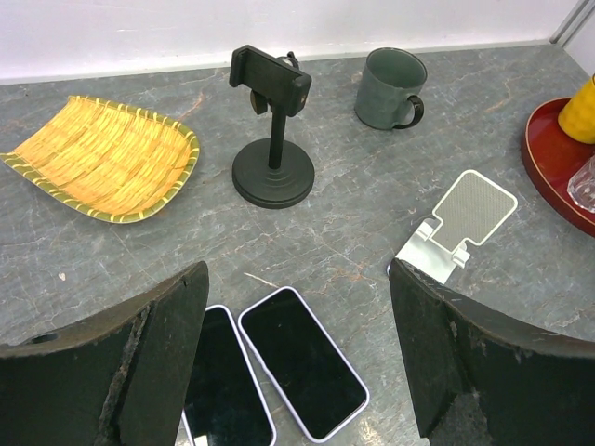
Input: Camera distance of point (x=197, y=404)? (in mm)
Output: Depth: 344 millimeters.
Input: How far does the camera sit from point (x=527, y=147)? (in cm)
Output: About 55.7 centimeters.
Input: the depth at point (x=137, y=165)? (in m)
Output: Its depth is about 0.475 meters.
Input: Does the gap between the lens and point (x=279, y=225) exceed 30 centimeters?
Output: yes
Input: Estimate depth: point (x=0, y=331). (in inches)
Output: About 14.4 inches from the camera.
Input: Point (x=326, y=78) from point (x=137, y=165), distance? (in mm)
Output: Roughly 342 millimeters.
